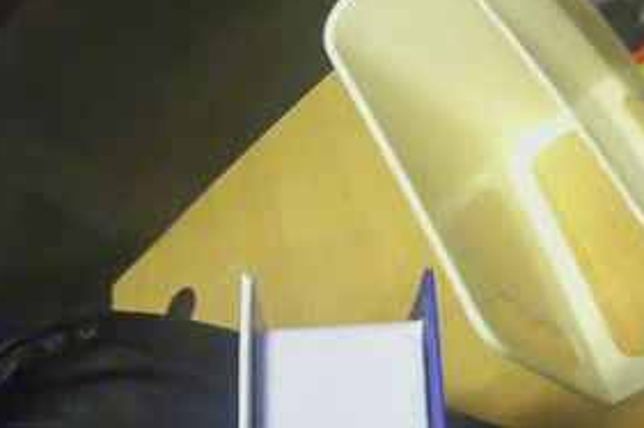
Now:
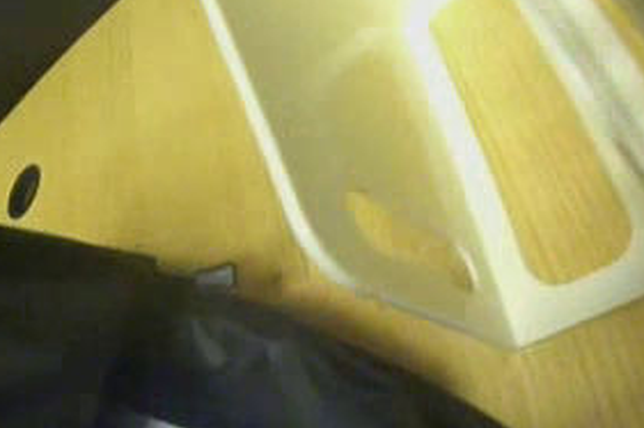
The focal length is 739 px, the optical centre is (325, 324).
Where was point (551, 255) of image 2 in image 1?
[632, 335]
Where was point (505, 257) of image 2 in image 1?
[599, 339]
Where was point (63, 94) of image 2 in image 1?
[211, 223]
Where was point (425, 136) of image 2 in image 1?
[534, 253]
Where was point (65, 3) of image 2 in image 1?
[210, 142]
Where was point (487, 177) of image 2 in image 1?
[582, 282]
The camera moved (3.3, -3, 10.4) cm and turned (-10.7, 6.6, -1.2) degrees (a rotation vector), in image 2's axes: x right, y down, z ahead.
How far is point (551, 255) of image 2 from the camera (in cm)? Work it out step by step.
In image 1: (632, 335)
Lens distortion: too large to triangulate
Depth ≈ 28.7 cm
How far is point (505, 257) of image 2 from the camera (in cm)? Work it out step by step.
In image 1: (599, 339)
Lens distortion: too large to triangulate
Depth ≈ 30.1 cm
